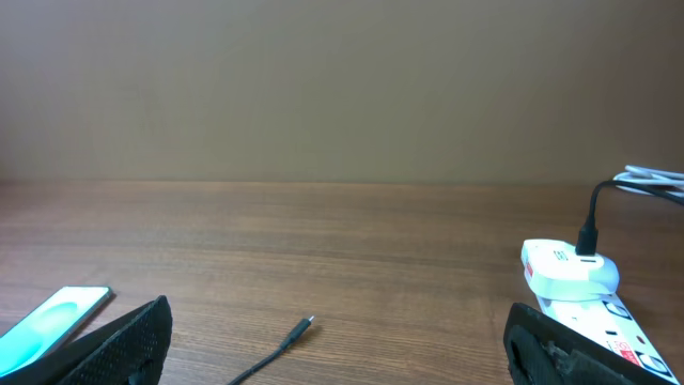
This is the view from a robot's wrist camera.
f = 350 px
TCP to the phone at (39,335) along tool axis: 178 mm
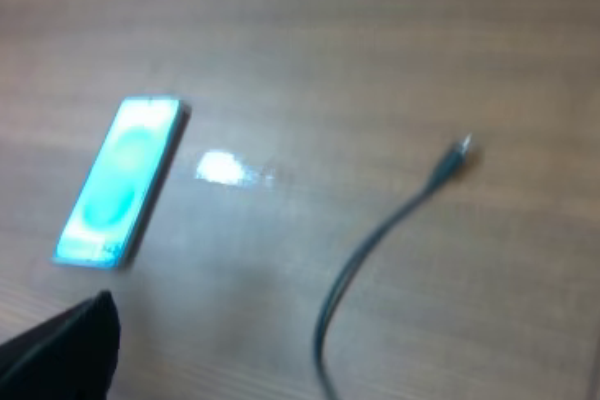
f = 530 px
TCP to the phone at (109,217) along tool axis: 271 mm
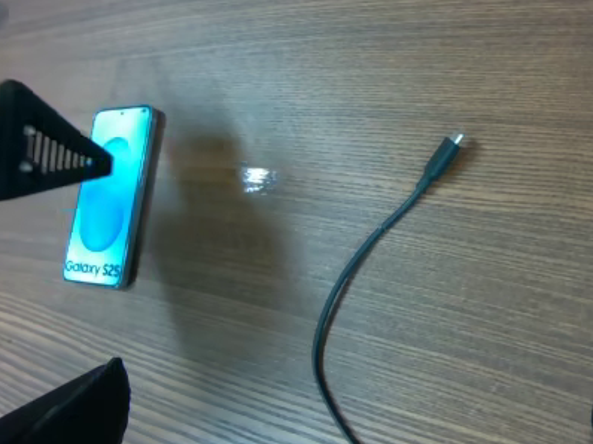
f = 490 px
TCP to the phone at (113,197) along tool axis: 273 mm
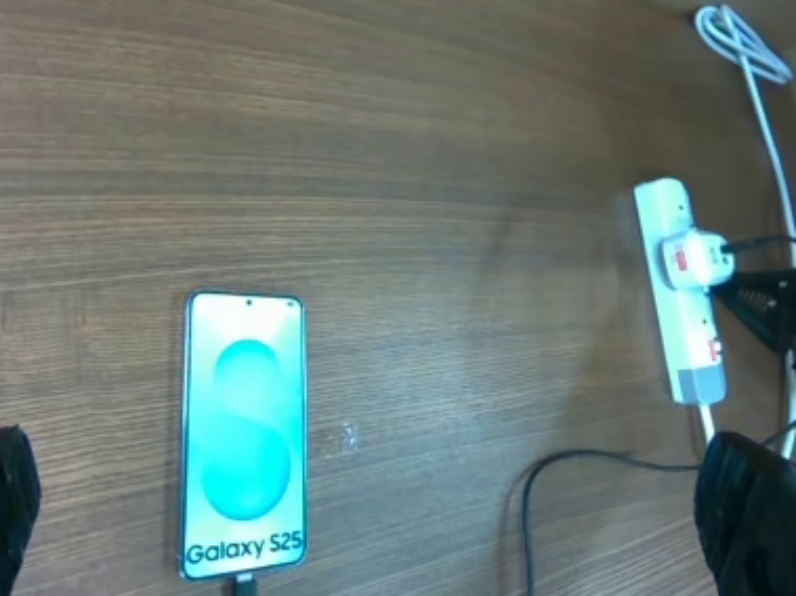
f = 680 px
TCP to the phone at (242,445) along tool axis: 204 mm
